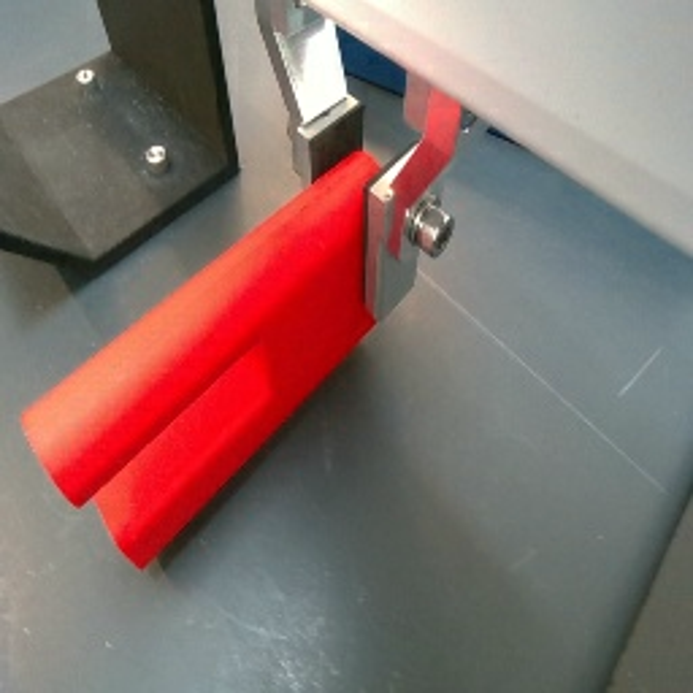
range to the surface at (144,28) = 20.6 cm.
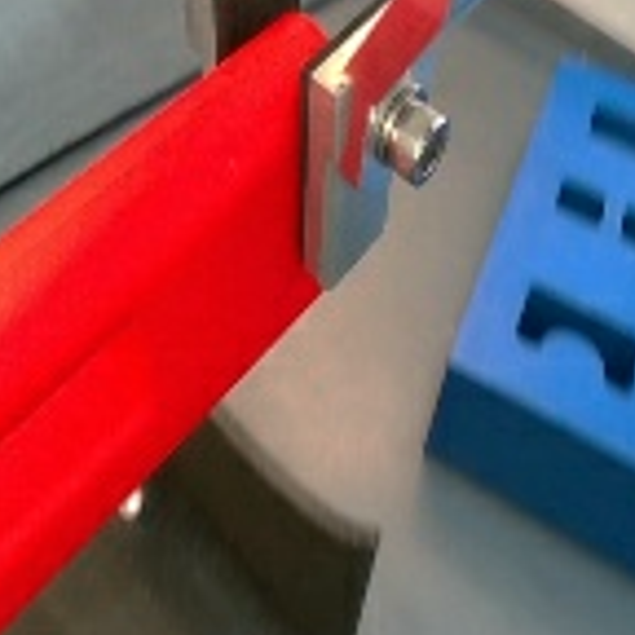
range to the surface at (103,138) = 43.9 cm.
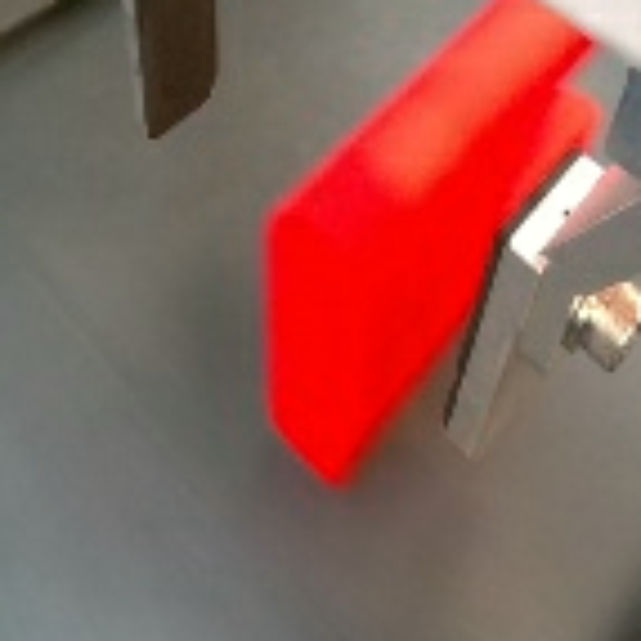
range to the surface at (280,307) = 13.0 cm.
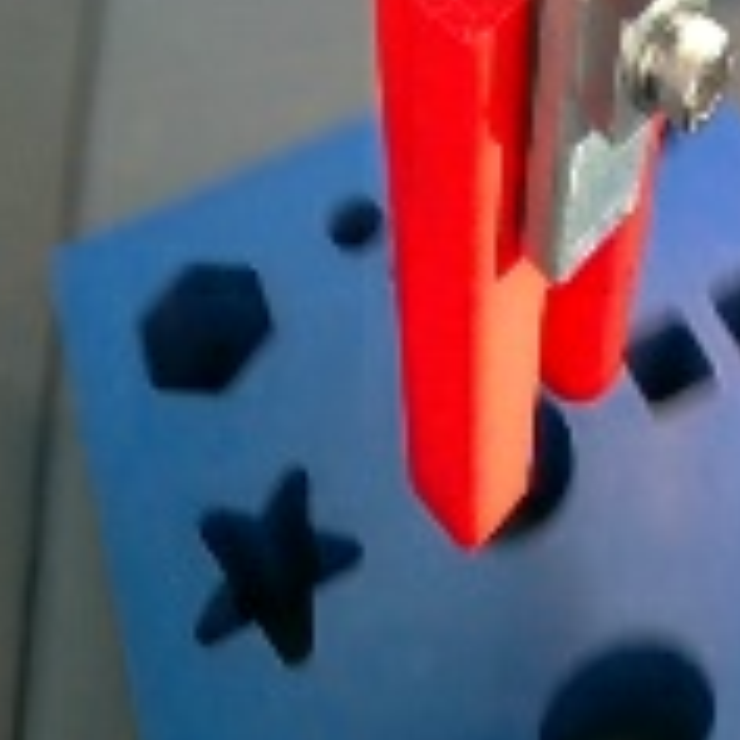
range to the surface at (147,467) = 28.6 cm.
